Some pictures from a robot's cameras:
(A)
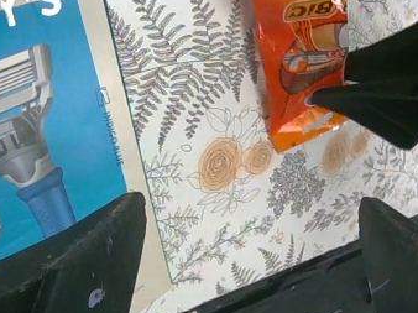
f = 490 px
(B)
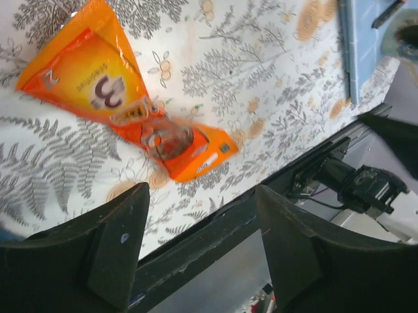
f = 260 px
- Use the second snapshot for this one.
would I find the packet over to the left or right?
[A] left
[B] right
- A
